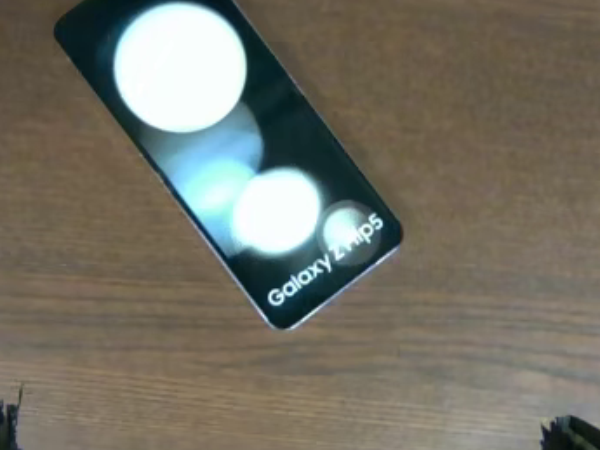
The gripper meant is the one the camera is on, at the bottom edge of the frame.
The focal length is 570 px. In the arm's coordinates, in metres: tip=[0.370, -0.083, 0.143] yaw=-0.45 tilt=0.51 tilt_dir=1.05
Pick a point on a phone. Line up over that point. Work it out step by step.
Phone: at (171, 54)
Going straight down, the gripper lands at: (273, 340)
Error right in the picture ≈ -0.046 m
Error up in the picture ≈ 0.122 m
Picture right, in the arm's axes = (cos(yaw), sin(yaw)) = (cos(-0.45), sin(-0.45)) = (0.900, -0.435)
Picture up, in the arm's axes = (-sin(yaw), cos(yaw)) = (0.435, 0.900)
Move = error right × picture right + error up × picture up = -0.046 × (0.900, -0.435) + 0.122 × (0.435, 0.900) = (0.012, 0.130) m
Target = tip + move = (0.370, -0.083) + (0.012, 0.130) = (0.382, 0.047) m
Distance to move = √(0.012² + 0.130²) = 0.131 m
Lined up to begin with (within 0.02 m)? 0.131 ≥ 0.02, so no
